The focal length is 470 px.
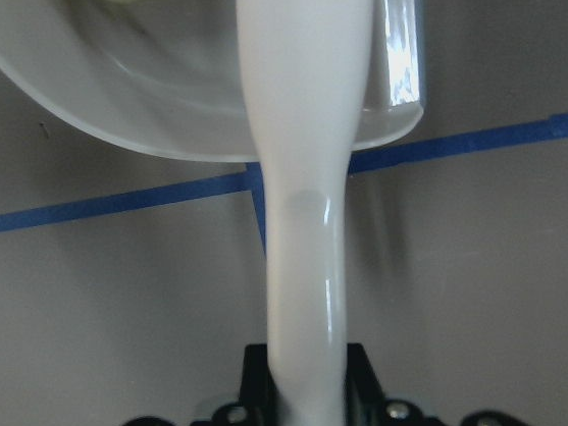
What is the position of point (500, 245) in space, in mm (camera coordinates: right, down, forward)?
(107, 16, 239)

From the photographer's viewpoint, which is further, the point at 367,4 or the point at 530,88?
the point at 530,88

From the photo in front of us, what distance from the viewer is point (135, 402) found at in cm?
29.0

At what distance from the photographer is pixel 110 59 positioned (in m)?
0.210

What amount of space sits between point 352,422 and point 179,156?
103 mm

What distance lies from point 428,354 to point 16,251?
233 millimetres

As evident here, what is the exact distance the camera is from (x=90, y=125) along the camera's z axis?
6.26 inches

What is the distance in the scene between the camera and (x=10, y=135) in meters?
0.230

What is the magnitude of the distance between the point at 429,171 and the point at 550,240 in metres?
0.071

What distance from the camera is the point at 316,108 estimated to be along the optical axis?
0.413 feet

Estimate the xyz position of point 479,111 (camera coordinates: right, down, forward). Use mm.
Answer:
(88, -46, 215)

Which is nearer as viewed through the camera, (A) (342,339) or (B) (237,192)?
(A) (342,339)

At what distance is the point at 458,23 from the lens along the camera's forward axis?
201 mm

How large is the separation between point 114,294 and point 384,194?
15.6cm

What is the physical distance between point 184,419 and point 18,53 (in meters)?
0.230

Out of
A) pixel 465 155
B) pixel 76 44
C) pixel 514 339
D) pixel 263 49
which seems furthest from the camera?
pixel 514 339

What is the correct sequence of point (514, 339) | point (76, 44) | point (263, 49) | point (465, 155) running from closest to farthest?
point (263, 49) → point (76, 44) → point (465, 155) → point (514, 339)

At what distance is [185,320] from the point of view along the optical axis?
266mm

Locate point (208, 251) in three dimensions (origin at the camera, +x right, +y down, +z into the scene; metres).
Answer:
(-0.040, 0.020, 0.248)

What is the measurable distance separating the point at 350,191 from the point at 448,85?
0.212 ft

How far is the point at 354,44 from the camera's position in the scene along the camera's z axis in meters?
0.129

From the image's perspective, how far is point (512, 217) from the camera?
233 mm

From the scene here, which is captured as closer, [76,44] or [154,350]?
[76,44]
